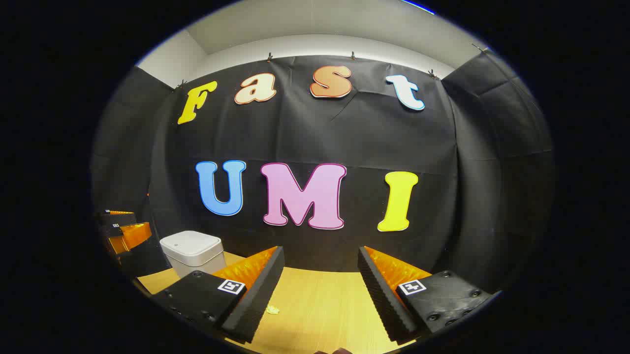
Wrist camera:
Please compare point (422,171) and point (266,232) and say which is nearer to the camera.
Between point (266,232) and point (422,171), the nearer to the camera turns out to be point (422,171).
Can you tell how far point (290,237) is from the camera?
The distance from the camera to point (290,237) is 77.1 centimetres.
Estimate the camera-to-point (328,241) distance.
Point (328,241) has a depth from the camera of 76.1 centimetres.
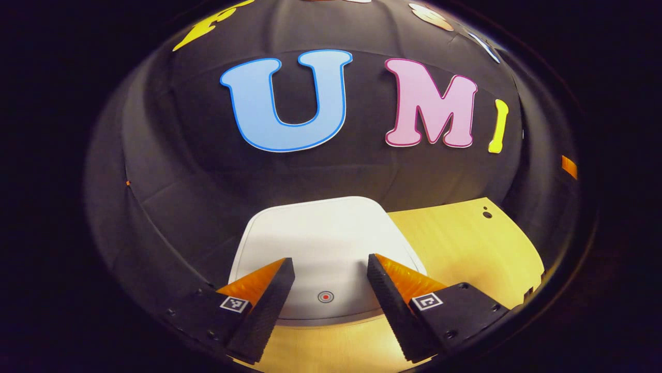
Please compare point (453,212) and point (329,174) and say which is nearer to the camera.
Between point (329,174) and point (453,212), the nearer to the camera turns out to be point (329,174).
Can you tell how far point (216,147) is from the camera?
The distance from the camera to point (216,147) is 38.8 centimetres.
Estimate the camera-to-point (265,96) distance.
Point (265,96) has a depth from the camera of 31.4 centimetres.
